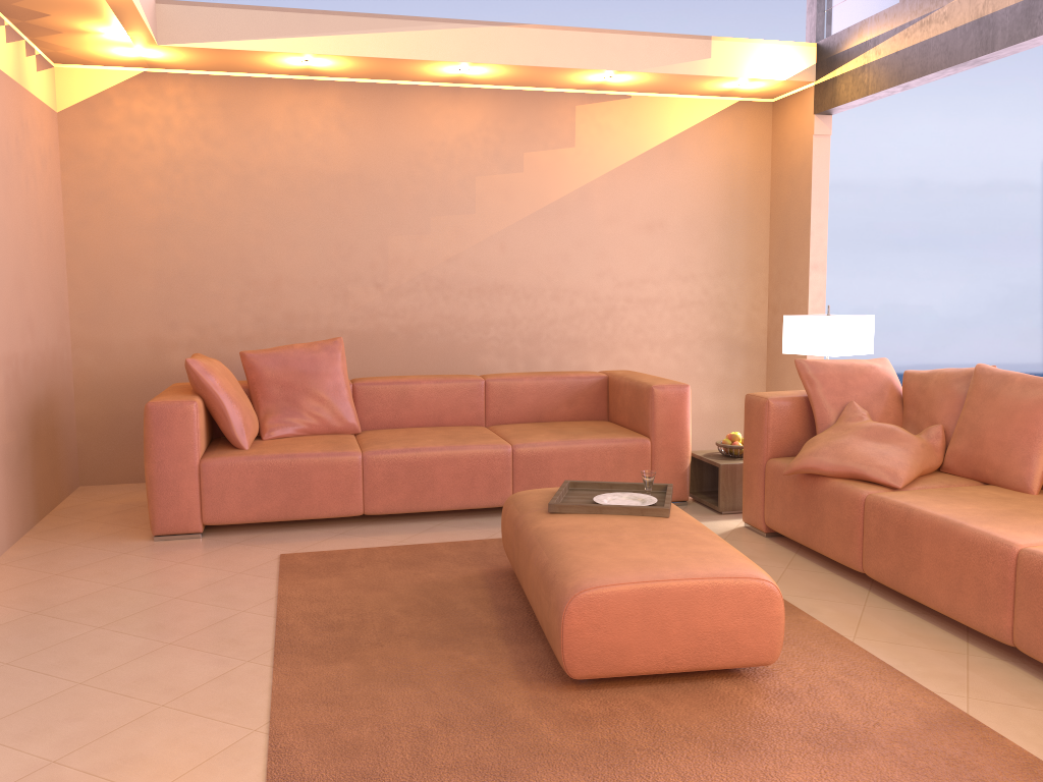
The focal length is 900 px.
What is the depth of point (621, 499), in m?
3.39
